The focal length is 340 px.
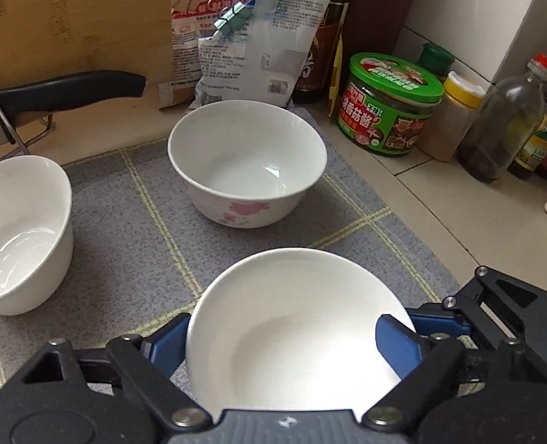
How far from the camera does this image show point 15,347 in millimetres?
155

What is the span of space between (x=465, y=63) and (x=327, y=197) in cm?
26.3

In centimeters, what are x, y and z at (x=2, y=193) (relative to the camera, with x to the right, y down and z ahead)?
(-19.5, -2.4, 18.1)

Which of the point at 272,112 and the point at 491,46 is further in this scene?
the point at 491,46

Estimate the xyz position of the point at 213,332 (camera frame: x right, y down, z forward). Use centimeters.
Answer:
(-2.9, 5.2, 15.1)

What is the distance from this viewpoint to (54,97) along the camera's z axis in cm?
20.3

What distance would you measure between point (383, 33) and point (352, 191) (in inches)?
8.90

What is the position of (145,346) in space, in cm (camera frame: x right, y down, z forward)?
(-4.5, 4.3, 10.5)

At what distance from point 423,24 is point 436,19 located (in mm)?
22

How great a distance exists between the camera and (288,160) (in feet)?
0.865

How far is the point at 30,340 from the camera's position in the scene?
16.1cm

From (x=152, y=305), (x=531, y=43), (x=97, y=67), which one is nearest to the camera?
(x=152, y=305)

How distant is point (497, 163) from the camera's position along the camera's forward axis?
0.330m

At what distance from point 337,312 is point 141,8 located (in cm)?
27.7

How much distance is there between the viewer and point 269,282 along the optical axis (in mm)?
170

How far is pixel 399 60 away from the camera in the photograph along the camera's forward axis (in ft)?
1.109

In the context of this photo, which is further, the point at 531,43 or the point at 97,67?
the point at 531,43

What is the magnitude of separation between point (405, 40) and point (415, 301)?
34.9cm

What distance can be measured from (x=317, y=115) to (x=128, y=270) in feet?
0.864

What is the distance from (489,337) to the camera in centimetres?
12.7

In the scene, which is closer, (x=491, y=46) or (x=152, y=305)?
(x=152, y=305)

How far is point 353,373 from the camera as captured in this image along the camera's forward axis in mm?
159

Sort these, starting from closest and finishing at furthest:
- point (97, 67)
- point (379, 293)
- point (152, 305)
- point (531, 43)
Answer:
point (379, 293), point (152, 305), point (97, 67), point (531, 43)
